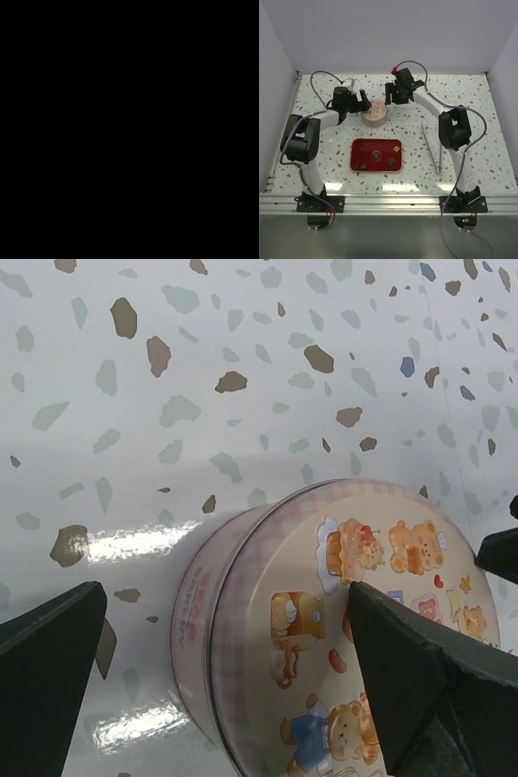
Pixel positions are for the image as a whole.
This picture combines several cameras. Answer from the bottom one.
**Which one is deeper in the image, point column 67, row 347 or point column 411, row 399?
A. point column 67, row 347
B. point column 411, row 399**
B

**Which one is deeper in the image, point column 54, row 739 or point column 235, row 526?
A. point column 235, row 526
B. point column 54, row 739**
A

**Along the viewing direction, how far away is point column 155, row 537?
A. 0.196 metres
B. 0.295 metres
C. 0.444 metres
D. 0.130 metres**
A

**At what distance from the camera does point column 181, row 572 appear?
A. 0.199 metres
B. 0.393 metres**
A

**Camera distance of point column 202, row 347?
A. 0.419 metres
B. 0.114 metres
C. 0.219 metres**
C

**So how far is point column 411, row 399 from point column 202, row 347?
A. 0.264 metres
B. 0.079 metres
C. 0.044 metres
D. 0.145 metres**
D

